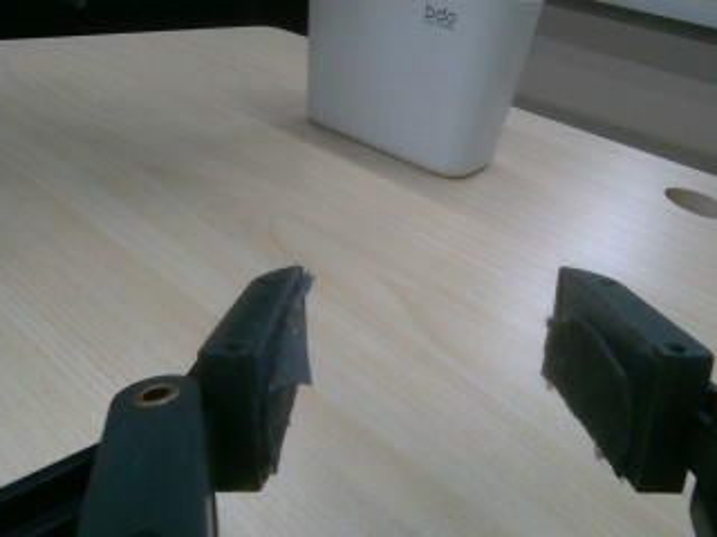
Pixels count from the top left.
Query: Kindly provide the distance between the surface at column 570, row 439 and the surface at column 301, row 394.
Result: about 9.5 cm
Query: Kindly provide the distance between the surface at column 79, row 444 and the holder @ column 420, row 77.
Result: about 25.5 cm
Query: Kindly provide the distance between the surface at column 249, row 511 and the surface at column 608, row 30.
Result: about 158.0 cm
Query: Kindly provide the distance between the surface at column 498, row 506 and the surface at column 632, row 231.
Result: about 22.3 cm
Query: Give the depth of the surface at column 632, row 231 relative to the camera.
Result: about 29.7 cm
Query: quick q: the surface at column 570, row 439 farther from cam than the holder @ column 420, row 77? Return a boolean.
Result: false
